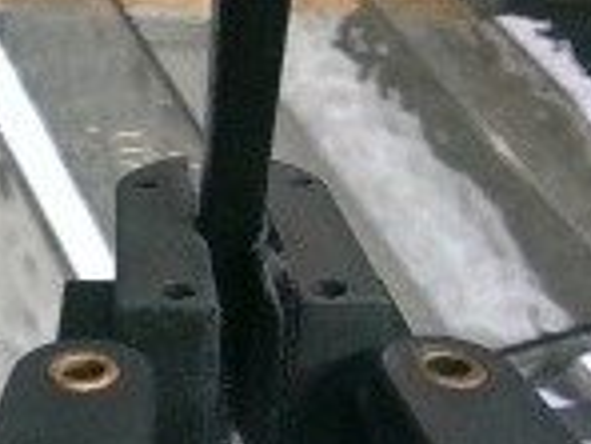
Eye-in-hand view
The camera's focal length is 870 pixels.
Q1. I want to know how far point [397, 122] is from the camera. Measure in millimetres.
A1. 421

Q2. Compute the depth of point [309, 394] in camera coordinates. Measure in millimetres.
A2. 81

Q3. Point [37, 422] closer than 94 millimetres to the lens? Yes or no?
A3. yes

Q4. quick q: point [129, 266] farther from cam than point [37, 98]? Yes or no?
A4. no

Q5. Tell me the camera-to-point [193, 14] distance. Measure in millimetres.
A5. 473

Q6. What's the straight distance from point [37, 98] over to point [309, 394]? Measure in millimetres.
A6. 312

